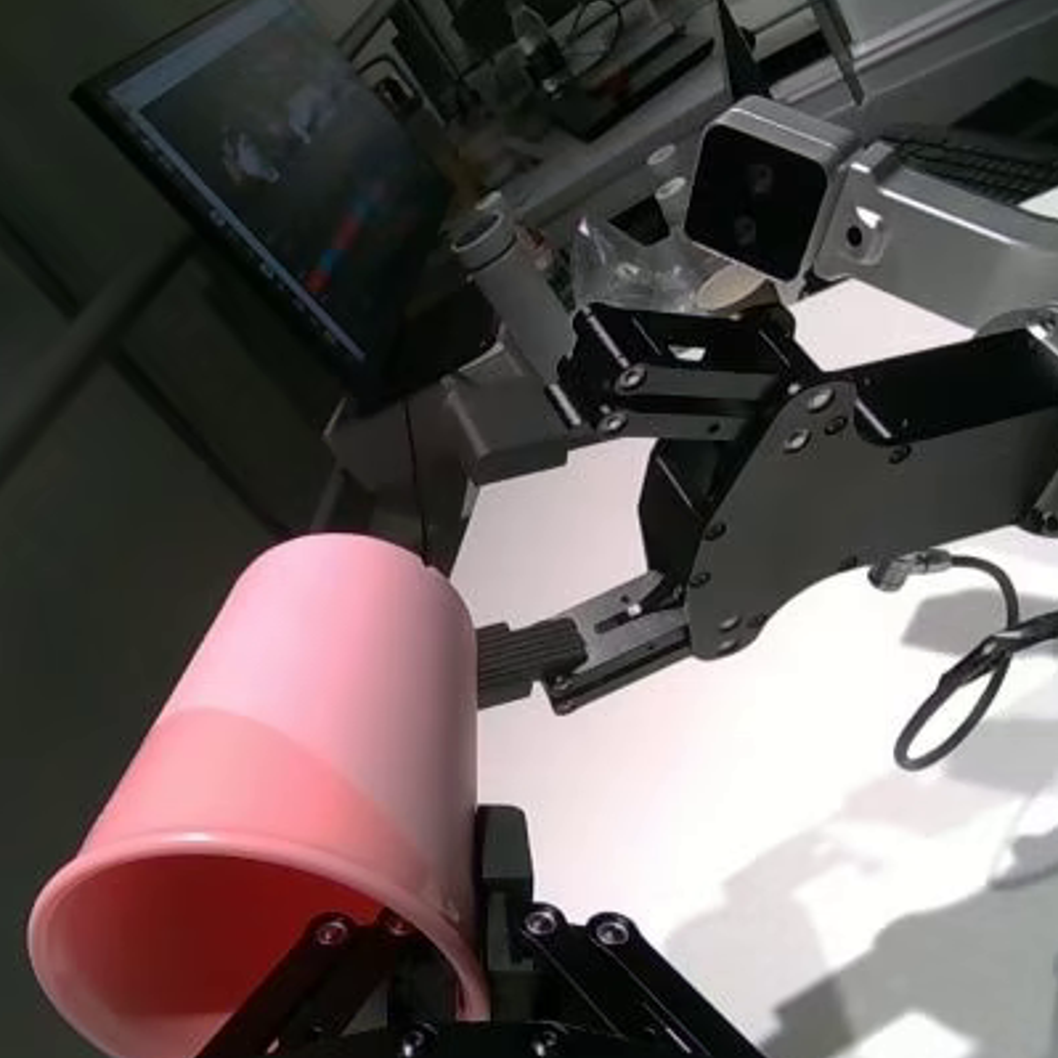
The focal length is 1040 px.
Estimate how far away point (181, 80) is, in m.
1.037
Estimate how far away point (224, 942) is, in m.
0.182
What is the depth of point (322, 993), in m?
0.130
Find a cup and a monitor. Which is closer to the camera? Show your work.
Cup: pixel (308, 759), depth ≈ 14.1 cm
Monitor: pixel (271, 152), depth ≈ 112.0 cm
Comparison: 14.1 < 112.0
Answer: cup
